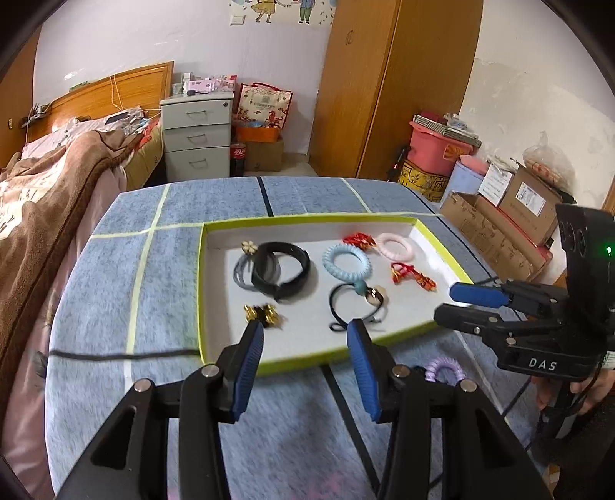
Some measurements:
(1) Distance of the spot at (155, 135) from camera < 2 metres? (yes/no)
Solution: Yes.
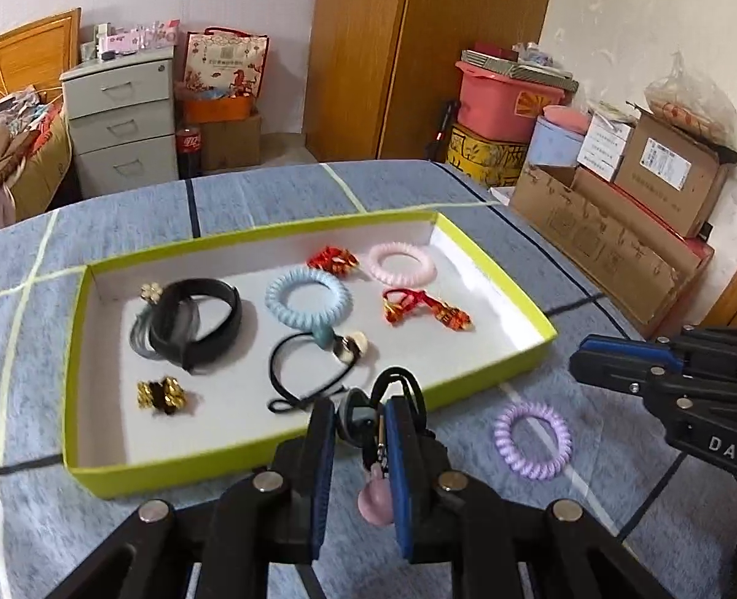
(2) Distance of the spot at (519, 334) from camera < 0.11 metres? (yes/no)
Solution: No.
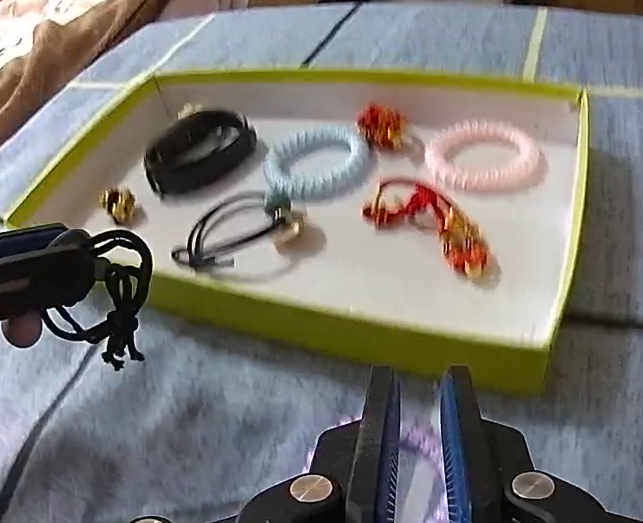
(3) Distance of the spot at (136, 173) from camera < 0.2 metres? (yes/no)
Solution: No.
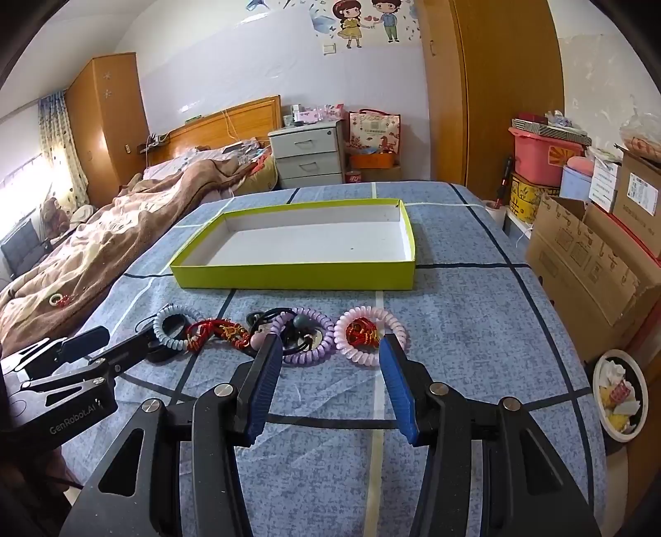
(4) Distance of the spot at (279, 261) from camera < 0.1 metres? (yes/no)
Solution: No.
